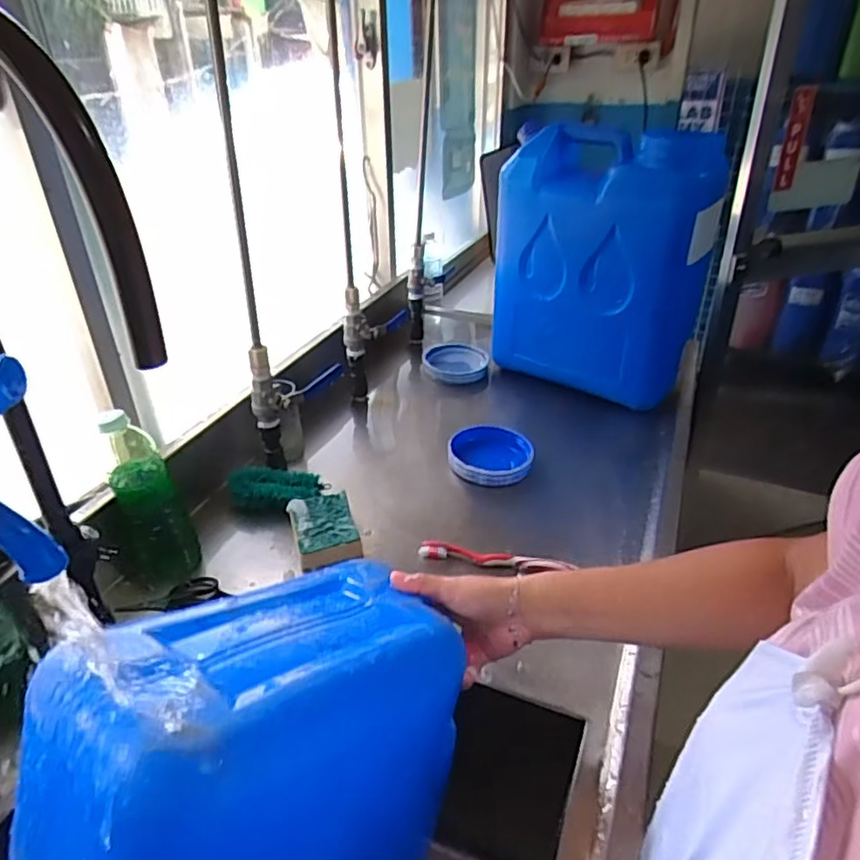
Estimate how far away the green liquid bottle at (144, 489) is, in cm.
72.1
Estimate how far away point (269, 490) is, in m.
0.827
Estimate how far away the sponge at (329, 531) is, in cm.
78.8
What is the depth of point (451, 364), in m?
1.177
